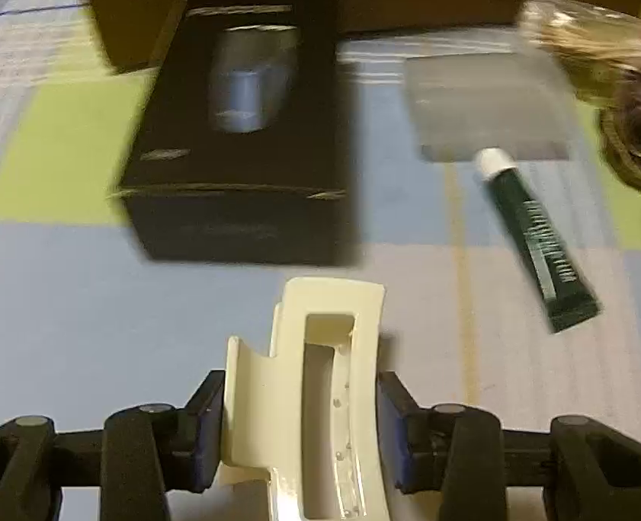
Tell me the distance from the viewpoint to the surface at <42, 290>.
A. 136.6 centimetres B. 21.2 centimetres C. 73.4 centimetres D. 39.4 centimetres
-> B
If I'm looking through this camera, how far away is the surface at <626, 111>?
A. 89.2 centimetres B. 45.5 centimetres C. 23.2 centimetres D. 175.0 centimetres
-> C
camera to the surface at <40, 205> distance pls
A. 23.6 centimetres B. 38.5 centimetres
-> A
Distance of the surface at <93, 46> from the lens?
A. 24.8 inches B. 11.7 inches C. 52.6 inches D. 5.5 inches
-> B
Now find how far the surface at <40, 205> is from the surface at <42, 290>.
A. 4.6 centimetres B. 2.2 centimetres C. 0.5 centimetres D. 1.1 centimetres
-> A
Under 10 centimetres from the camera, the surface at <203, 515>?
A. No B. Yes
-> A
